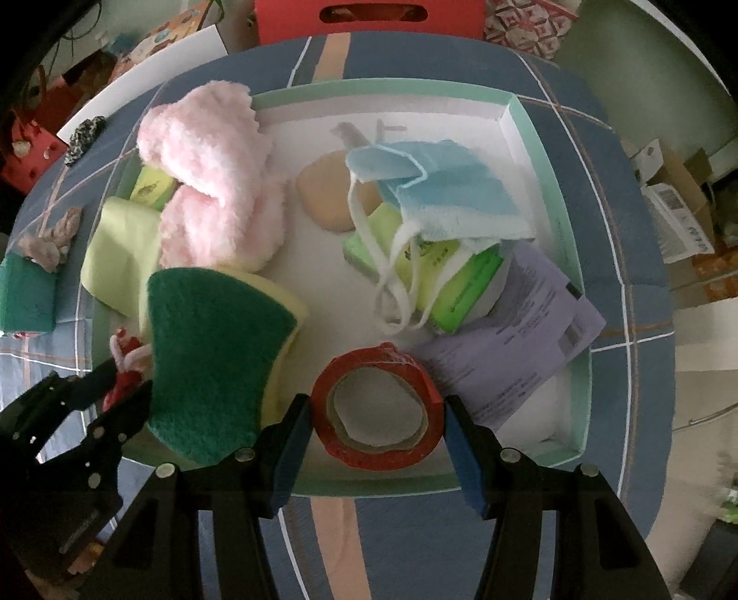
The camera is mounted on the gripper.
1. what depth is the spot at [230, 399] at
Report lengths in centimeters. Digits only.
10.2
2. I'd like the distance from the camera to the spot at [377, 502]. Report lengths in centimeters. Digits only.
13.6
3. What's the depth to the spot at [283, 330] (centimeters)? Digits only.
10.0
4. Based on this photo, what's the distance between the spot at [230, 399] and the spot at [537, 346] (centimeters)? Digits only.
13.0
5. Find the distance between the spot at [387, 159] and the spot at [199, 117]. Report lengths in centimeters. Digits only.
11.6
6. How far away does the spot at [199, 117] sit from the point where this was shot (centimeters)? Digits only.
10.3
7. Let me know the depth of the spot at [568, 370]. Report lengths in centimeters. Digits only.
12.7
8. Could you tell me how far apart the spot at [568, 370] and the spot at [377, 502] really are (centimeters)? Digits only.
12.8
